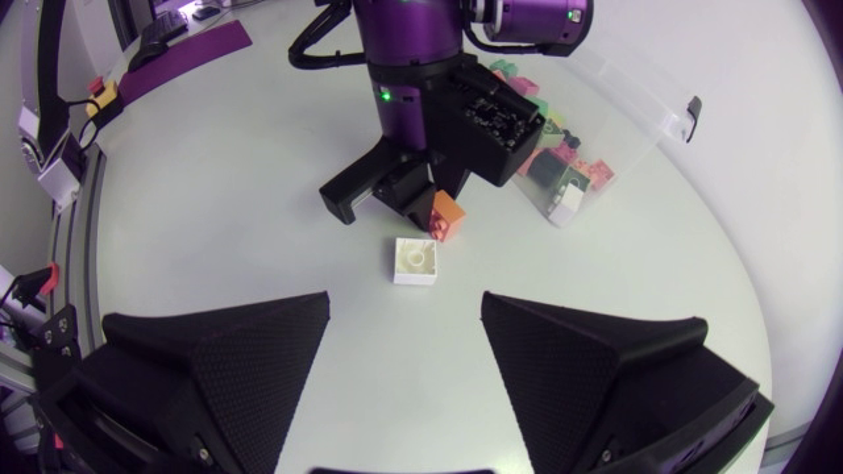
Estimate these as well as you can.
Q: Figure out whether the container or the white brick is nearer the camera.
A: The container.
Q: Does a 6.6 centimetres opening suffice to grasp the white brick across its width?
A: Yes.
